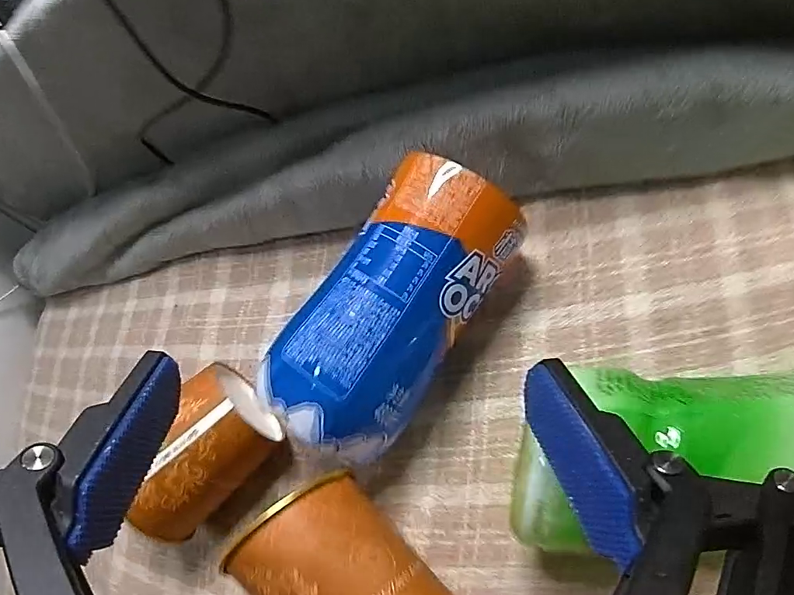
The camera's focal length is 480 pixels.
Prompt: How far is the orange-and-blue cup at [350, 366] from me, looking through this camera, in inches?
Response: 6.4 inches.

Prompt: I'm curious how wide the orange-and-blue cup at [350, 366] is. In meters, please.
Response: 0.054 meters or so.

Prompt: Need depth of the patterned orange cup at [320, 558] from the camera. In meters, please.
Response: Close to 0.134 meters.

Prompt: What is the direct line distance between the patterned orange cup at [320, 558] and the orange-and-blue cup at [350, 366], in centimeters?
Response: approx 7.0 centimeters

